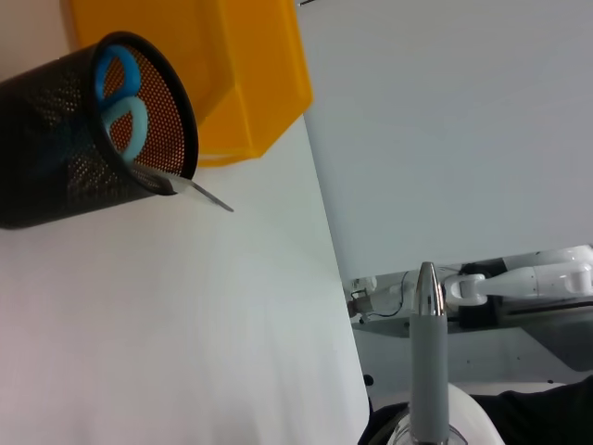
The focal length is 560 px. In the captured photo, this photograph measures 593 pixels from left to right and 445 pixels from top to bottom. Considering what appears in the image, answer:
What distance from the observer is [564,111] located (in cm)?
68.2

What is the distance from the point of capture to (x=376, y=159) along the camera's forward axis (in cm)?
78.2

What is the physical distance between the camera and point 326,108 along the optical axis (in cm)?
79.6

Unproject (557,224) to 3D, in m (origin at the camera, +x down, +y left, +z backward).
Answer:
(0.000, -0.333, -0.710)

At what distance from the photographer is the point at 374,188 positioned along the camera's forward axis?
0.791 m

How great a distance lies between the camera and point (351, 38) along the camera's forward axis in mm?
766

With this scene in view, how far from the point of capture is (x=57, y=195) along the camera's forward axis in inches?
11.24

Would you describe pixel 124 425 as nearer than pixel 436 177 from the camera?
Yes

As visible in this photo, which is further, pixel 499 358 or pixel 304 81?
pixel 499 358

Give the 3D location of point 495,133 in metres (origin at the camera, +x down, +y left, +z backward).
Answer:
(-0.116, -0.259, -0.717)

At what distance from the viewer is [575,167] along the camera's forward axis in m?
0.688

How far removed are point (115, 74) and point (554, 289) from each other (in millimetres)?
1770

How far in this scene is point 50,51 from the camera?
1.217ft

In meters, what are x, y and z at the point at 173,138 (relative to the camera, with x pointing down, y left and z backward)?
(-0.049, 0.066, -0.321)

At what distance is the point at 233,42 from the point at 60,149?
0.822 ft

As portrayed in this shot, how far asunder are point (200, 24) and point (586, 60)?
20.23 inches

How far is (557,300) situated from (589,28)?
1.435 meters

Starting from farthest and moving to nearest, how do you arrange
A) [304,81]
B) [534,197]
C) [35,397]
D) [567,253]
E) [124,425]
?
[567,253], [534,197], [304,81], [124,425], [35,397]

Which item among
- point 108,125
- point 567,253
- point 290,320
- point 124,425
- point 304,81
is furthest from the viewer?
point 567,253

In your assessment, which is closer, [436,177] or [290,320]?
[290,320]

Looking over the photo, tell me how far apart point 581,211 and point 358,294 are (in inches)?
52.79

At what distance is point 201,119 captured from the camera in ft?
1.137

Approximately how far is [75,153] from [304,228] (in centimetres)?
46.6
